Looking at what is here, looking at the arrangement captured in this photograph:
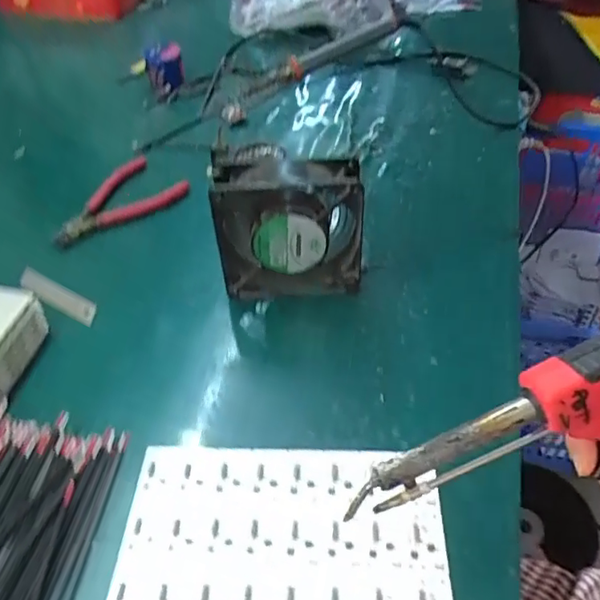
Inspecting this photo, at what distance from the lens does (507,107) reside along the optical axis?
712 millimetres

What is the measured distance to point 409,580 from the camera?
0.340 meters

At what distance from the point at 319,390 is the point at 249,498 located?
10.3 cm

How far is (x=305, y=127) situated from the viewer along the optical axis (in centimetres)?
72.9

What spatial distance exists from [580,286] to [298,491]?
1.310 m

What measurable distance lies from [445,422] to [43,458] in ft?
0.948

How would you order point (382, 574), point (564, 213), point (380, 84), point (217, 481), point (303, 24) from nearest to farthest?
point (382, 574) < point (217, 481) < point (380, 84) < point (303, 24) < point (564, 213)

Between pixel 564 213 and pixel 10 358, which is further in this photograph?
pixel 564 213

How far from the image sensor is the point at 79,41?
41.33 inches

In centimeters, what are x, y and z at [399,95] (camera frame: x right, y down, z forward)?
(12.9, -26.6, 73.5)

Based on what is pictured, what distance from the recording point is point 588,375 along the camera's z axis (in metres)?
0.268

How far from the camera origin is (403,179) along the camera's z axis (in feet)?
2.069

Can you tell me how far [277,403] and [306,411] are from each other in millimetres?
23

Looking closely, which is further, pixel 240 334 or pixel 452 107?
pixel 452 107

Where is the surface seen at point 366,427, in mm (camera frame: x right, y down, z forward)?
(49, 94, 414)

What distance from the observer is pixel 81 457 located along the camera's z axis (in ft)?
1.300

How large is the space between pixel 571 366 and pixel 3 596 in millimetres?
344

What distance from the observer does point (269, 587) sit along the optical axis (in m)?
0.339

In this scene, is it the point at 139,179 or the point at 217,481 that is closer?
the point at 217,481

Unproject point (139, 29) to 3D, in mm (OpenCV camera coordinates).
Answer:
(-284, -478, 995)

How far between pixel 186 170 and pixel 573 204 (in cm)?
102.9

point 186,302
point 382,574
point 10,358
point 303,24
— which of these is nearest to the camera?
point 382,574

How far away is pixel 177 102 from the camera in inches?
30.15
